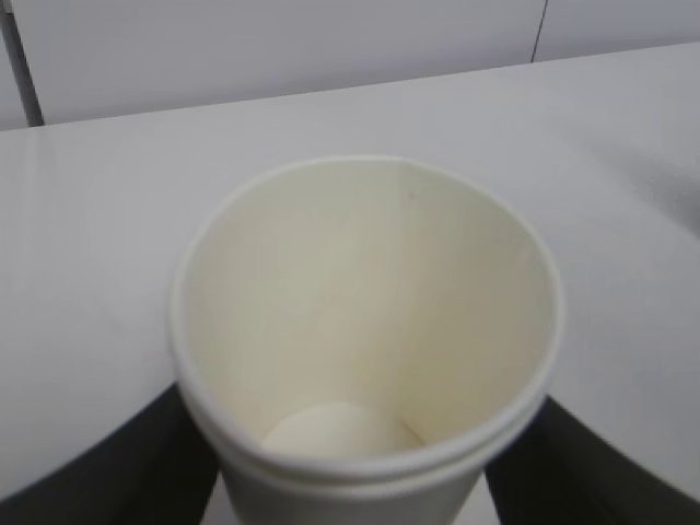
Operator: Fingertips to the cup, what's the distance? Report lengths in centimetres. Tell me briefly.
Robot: It measures 2.2 centimeters.
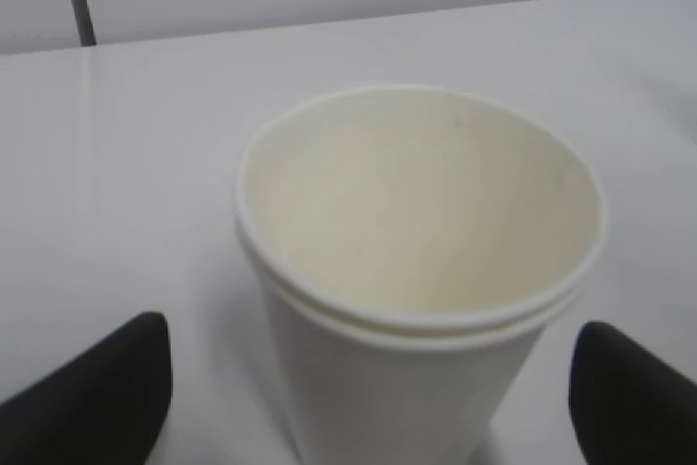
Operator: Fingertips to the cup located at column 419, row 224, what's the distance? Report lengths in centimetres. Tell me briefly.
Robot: It measures 4.4 centimeters.
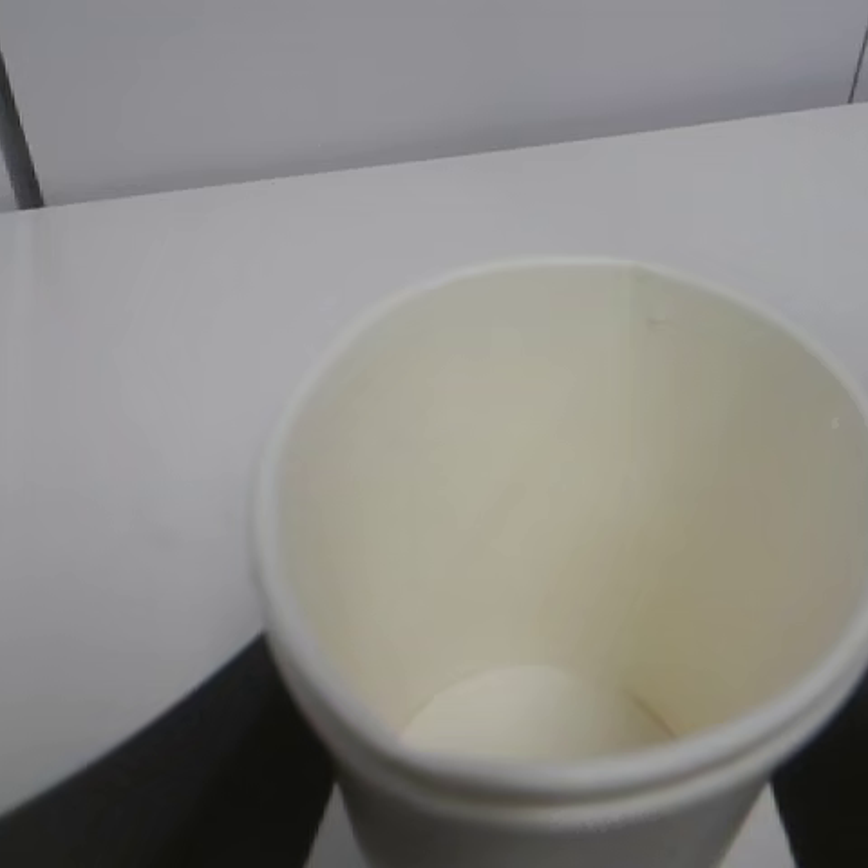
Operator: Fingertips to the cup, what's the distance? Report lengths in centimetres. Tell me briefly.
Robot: It measures 2.2 centimeters.
